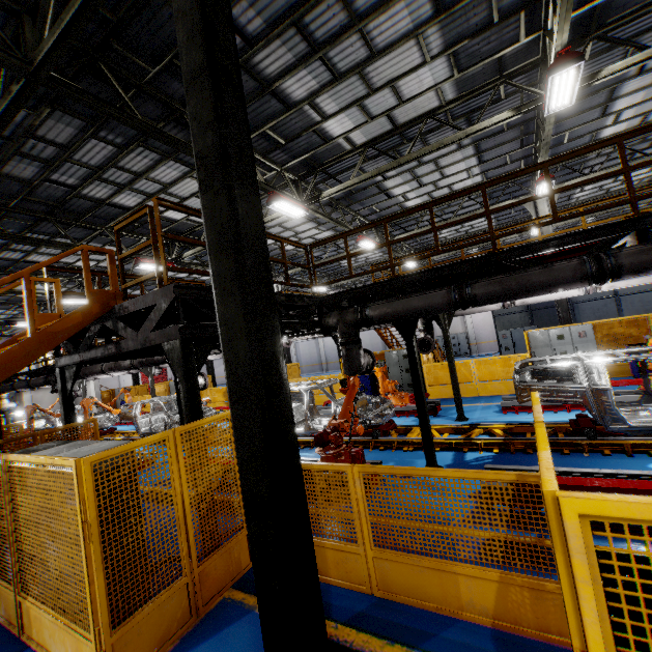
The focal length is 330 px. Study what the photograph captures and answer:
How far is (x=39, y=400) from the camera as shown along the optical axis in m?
28.2

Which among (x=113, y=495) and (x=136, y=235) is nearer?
(x=113, y=495)

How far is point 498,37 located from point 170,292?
8986mm

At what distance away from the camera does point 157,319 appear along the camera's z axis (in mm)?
4963

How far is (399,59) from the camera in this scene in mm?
7630

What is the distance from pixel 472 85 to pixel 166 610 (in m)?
12.3

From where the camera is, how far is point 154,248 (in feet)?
16.6

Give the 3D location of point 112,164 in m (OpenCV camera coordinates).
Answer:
(-6.14, -4.66, 9.57)

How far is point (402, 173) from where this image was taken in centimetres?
1292

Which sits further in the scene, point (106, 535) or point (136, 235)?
point (136, 235)

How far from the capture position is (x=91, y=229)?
44.0 ft

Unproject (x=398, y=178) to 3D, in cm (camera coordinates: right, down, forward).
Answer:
(296, -598, 1346)

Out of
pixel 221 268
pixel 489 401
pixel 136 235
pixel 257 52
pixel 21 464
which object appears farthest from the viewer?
pixel 136 235

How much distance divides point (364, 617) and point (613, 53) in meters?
13.2

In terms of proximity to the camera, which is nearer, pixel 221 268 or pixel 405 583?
pixel 221 268

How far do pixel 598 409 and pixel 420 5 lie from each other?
8.59 meters

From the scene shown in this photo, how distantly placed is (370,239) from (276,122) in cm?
837

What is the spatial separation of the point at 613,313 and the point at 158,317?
22034mm

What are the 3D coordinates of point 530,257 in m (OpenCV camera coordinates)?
(4.41, -1.48, 7.15)

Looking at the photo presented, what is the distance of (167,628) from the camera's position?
12.1 ft

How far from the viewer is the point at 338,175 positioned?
12285mm

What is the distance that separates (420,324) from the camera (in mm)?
11102

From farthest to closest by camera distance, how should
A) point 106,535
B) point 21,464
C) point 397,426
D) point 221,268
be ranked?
point 397,426, point 21,464, point 106,535, point 221,268
